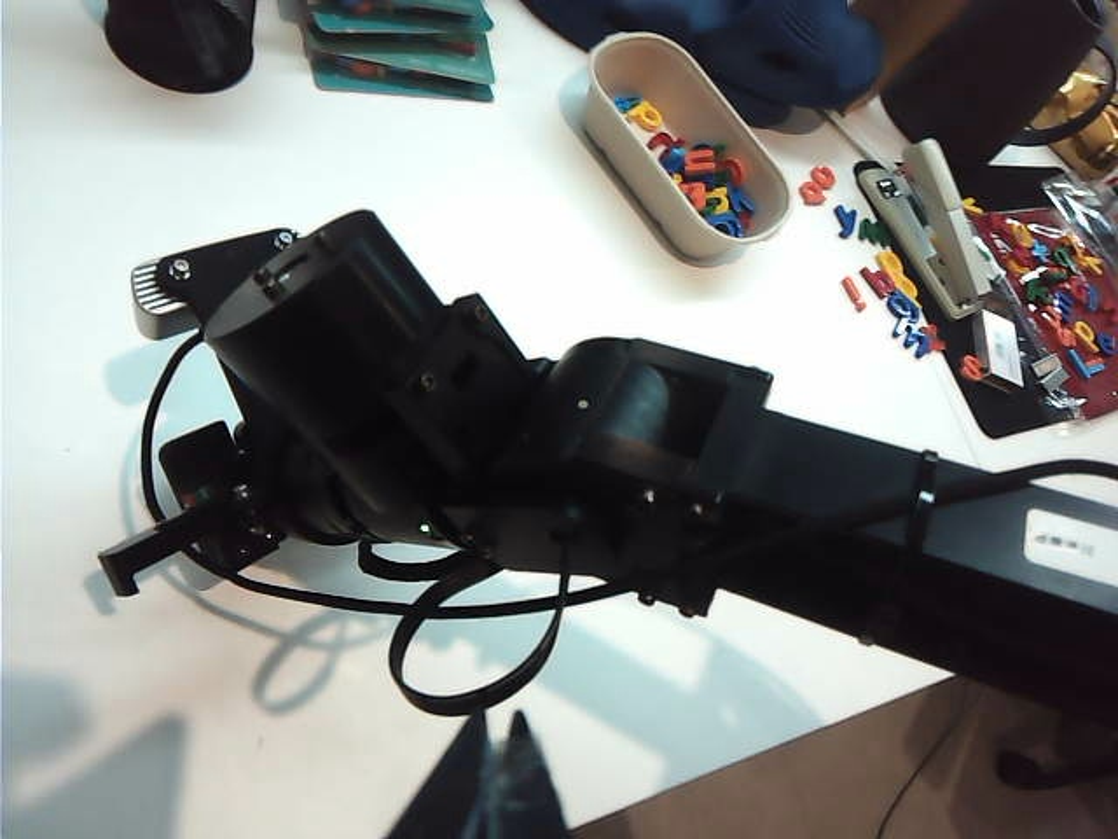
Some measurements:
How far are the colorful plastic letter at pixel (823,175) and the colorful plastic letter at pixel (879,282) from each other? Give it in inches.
4.4 inches

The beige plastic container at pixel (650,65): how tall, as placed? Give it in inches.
1.8 inches

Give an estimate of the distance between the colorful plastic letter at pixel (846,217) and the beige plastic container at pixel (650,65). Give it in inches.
8.7 inches

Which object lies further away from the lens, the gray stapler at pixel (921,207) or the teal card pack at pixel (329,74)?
The gray stapler

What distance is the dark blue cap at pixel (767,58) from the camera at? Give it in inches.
25.5 inches

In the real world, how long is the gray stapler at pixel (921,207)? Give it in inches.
5.7 inches

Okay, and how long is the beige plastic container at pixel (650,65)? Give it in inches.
7.3 inches

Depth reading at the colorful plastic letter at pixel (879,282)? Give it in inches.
27.2 inches

